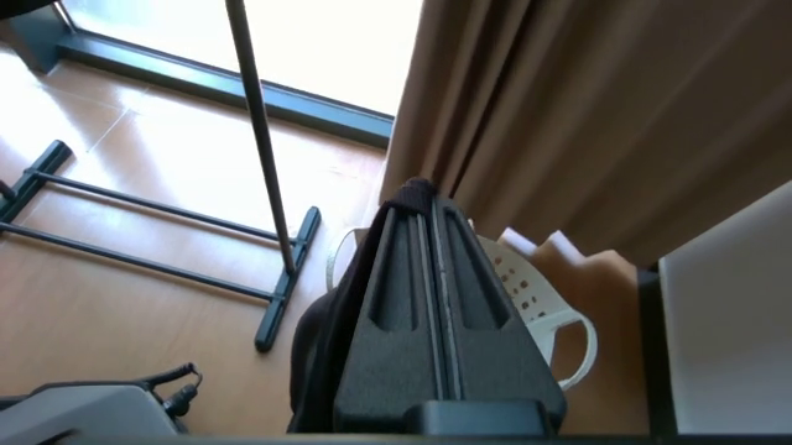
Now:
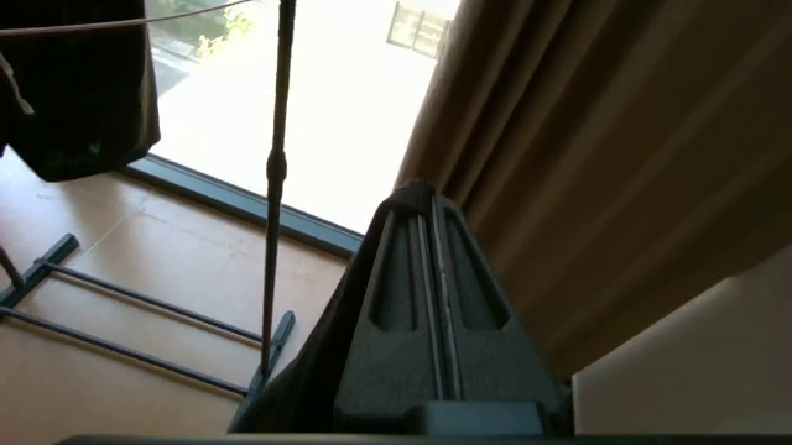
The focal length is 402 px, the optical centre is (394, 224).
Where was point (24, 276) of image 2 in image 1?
[14, 188]
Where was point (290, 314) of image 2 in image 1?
[314, 210]
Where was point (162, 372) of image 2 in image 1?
[178, 281]
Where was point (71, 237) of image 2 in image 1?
[60, 144]
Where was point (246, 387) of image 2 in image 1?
[272, 292]
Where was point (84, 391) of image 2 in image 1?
[96, 304]
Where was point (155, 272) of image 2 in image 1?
[159, 176]
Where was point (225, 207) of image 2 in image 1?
[231, 98]
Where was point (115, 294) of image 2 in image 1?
[118, 202]
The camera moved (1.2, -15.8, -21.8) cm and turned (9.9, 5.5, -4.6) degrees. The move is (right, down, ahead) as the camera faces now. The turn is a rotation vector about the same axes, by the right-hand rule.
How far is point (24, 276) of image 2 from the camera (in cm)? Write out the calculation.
Same point in image 1: (14, 188)
Lens distortion: too large to triangulate
Depth by eye ≈ 115.1 cm
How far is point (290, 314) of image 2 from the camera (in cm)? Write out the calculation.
Same point in image 1: (314, 210)
Lens distortion: small
Without the rotation = (314, 210) rotated by (-9.9, -5.5, 4.6) degrees = (271, 272)
Shift in y = 272 - 314 = -42 px
Pixels from centre = 272 - 224 = 48 px
Depth = (focal length · move down - pixels from centre · move ahead) / shift = (402 · (-15.8) - 48 · (-21.8)) / (-42) = (-6351.6 - (-1046.4)) / (-42) = -5305.2 / (-42) = 126.3 cm
